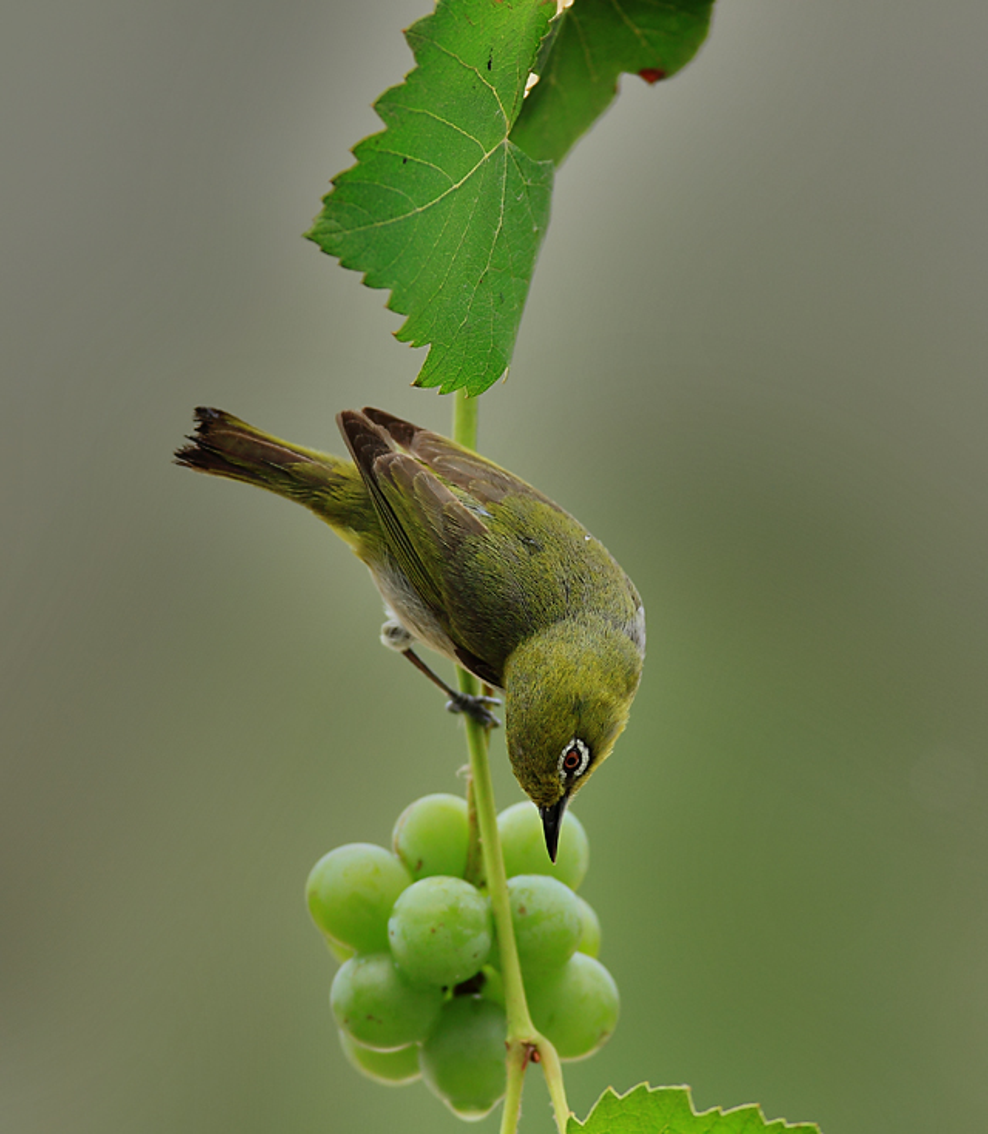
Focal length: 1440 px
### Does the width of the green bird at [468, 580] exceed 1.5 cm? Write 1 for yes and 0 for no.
1

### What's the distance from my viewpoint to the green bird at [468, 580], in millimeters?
Approximately 240 mm

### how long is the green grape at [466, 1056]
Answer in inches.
Approximately 0.7 in

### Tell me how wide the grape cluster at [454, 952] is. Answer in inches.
Approximately 1.9 in

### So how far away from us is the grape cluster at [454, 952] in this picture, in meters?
Approximately 0.193 m

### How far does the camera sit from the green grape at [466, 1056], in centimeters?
Approximately 19.9 cm

